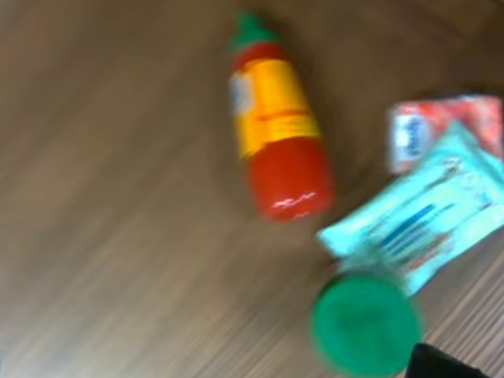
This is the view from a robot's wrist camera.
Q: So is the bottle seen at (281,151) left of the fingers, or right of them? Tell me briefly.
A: Compared with the jaws, the bottle seen at (281,151) is off to the right.
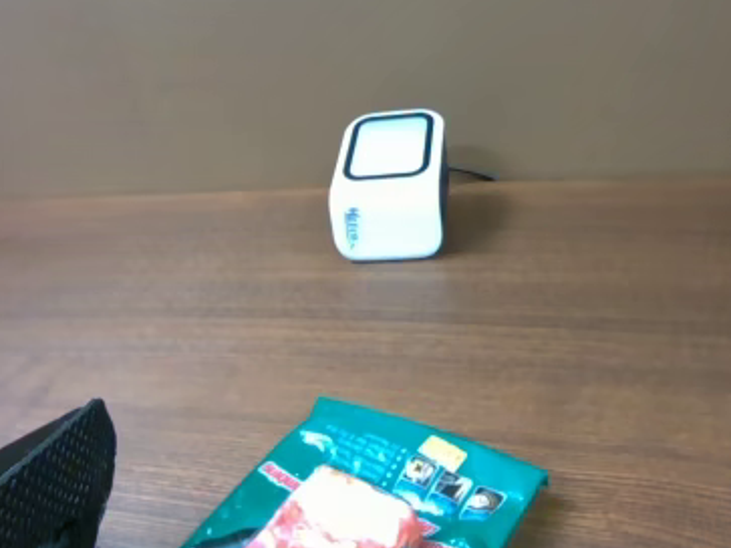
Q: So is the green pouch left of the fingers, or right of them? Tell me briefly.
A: Compared with the jaws, the green pouch is off to the right.
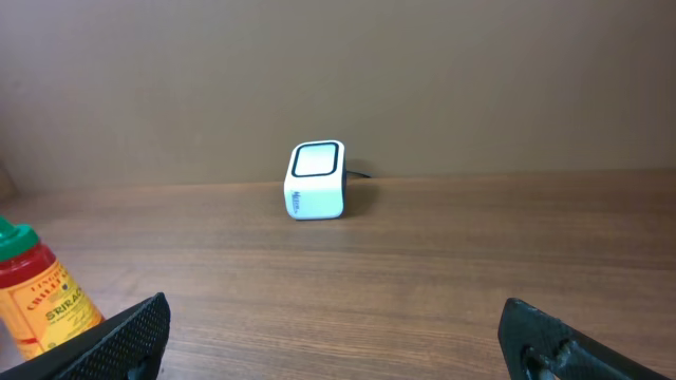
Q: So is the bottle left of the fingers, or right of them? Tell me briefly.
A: Compared with the jaws, the bottle is off to the left.
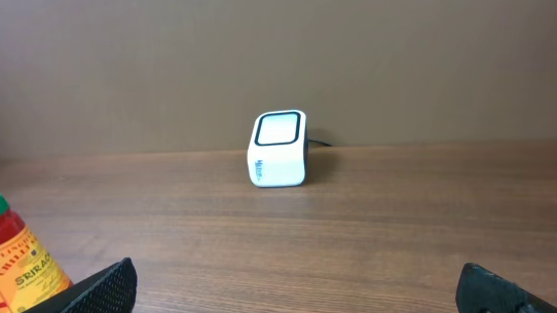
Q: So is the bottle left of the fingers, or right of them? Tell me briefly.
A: Compared with the jaws, the bottle is off to the left.
